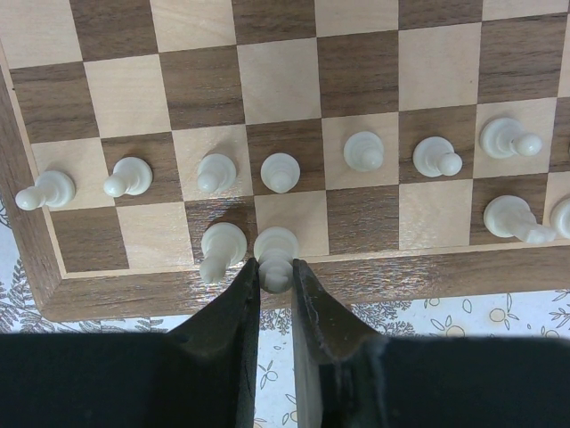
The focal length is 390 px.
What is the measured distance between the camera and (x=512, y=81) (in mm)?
149

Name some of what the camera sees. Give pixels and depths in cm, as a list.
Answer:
- board (202, 86): 15.2 cm

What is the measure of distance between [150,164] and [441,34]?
0.126m

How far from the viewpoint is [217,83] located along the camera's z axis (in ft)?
0.497

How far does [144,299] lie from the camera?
0.181m

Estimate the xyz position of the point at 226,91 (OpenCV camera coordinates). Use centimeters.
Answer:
(-2.3, -4.8, 15.2)

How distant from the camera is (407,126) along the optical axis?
15.5 centimetres

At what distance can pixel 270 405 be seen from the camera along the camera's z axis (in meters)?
0.227

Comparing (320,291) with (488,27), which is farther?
(488,27)

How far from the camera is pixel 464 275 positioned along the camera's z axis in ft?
0.571

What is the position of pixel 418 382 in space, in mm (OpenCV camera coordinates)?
(11, 14, 31)

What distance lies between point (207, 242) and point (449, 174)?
0.099 m

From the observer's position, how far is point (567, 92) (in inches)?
5.89

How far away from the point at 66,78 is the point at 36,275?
9.2 centimetres

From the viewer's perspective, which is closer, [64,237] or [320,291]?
[320,291]

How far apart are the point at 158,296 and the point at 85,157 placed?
7.0 centimetres

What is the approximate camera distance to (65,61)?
150 mm

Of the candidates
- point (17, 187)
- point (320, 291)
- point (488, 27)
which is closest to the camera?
point (320, 291)
